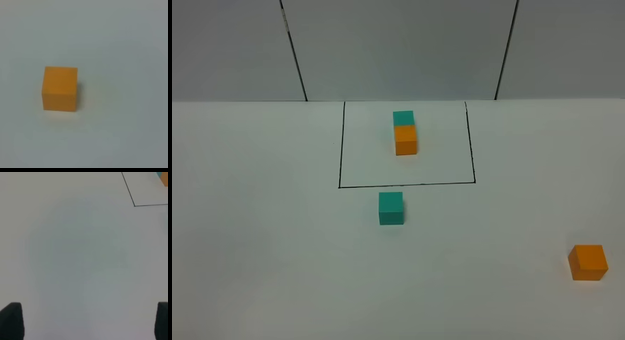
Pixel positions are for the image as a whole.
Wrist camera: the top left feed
Does the orange block at x=60, y=88 have a width larger than 10 cm?
A. No
B. Yes
A.
